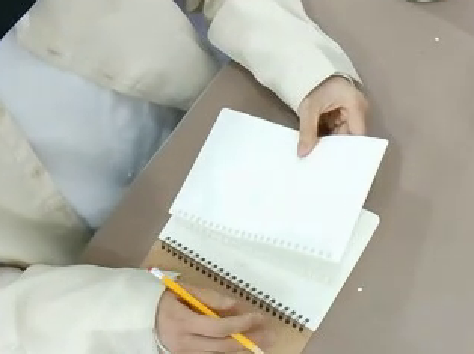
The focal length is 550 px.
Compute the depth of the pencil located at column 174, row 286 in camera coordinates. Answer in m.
0.545 meters
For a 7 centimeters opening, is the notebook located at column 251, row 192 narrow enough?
No
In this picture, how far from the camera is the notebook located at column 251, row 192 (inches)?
23.0 inches
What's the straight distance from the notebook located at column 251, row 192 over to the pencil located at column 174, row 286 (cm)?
13.1 centimeters
